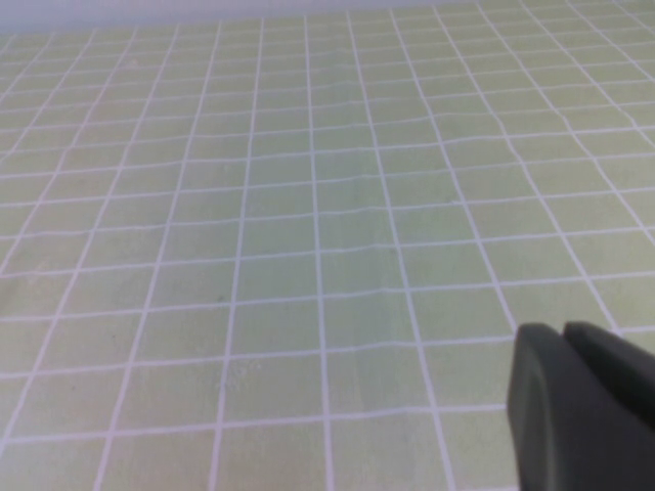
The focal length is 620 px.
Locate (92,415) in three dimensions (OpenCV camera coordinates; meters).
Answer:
(-0.109, 0.074, 0.294)

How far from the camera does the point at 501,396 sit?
0.28 meters

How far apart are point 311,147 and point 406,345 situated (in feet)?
0.72

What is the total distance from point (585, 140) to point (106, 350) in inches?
14.14

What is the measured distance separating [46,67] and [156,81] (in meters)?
0.14

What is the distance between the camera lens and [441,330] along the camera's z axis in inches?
12.60

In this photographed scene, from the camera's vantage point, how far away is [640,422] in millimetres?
72

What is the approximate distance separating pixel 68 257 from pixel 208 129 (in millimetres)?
175

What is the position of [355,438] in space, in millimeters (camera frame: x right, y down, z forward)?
(13, 79, 273)

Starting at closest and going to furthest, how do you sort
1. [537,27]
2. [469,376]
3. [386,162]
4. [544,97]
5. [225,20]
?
1. [469,376]
2. [386,162]
3. [544,97]
4. [537,27]
5. [225,20]

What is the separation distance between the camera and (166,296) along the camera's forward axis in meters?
0.36

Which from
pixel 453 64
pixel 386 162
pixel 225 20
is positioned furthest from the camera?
pixel 225 20

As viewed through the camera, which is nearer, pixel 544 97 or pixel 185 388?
pixel 185 388

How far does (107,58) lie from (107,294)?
15.18 inches

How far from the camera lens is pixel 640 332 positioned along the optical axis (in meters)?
0.31

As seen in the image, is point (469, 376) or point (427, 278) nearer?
point (469, 376)

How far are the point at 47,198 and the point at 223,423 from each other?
0.828 ft

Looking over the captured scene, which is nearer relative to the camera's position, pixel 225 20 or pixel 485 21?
pixel 485 21

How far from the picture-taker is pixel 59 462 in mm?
276

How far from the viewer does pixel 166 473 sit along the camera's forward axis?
0.27 m

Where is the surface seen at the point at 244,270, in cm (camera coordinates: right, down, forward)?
(-4.9, 0.7, 37.0)

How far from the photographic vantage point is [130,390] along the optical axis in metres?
0.30

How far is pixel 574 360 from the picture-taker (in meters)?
0.09
